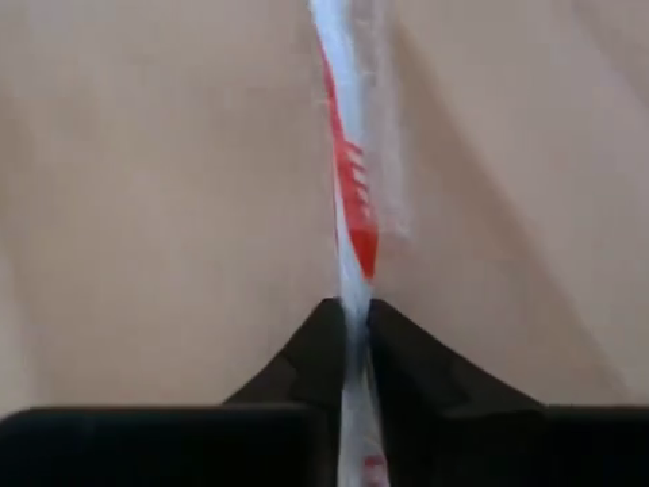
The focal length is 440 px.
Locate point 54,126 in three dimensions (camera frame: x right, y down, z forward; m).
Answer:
(-0.085, -0.037, 0.134)

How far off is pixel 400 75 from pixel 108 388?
0.394 feet

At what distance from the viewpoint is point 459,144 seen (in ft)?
0.402

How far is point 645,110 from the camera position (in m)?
0.120

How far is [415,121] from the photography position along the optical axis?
0.411 ft

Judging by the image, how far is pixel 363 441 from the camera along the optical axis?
104mm

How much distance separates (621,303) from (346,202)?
0.074 meters

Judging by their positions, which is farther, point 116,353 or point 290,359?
point 116,353

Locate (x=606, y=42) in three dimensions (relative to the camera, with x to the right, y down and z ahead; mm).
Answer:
(80, -57, 126)

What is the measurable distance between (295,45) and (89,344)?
0.106 m

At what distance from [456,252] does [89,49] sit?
131 millimetres

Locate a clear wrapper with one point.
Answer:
(344, 203)

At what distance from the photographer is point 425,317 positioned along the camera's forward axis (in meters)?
0.113

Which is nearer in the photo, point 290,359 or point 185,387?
point 290,359

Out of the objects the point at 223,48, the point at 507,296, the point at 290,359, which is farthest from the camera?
the point at 223,48

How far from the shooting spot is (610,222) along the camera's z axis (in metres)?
0.115

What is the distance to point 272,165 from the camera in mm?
126

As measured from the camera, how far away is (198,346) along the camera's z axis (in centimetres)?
11.6
